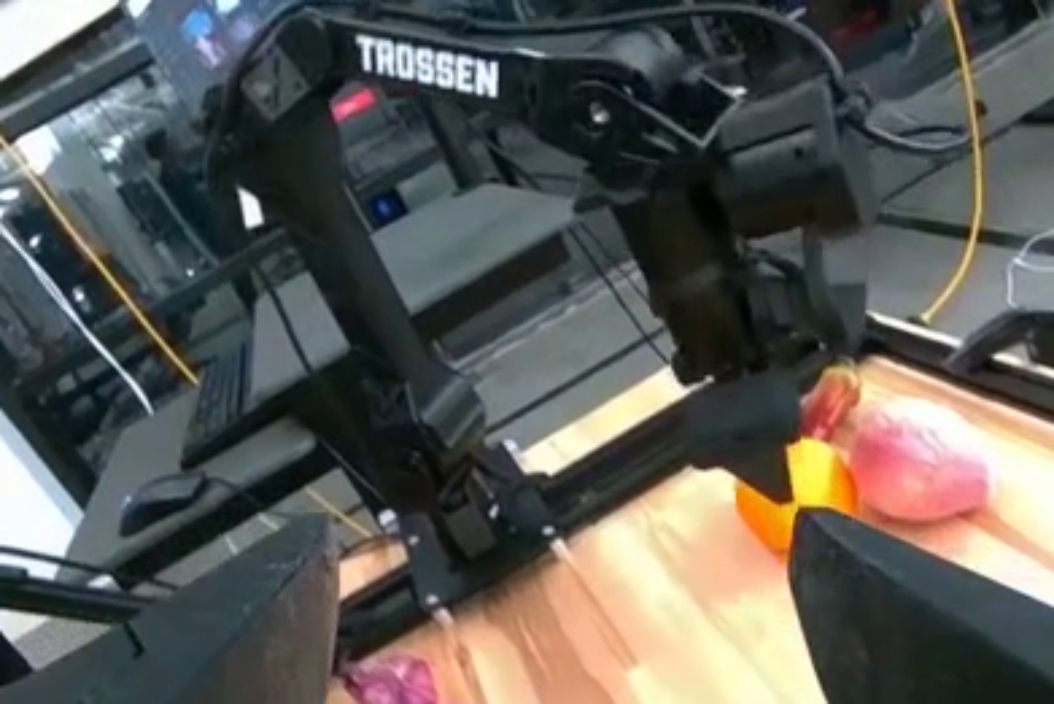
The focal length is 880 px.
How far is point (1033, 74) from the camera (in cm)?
364.3
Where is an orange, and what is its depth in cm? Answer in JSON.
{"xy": [820, 478], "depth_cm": 55.3}
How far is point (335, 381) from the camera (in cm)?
101.6
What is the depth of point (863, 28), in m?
2.336
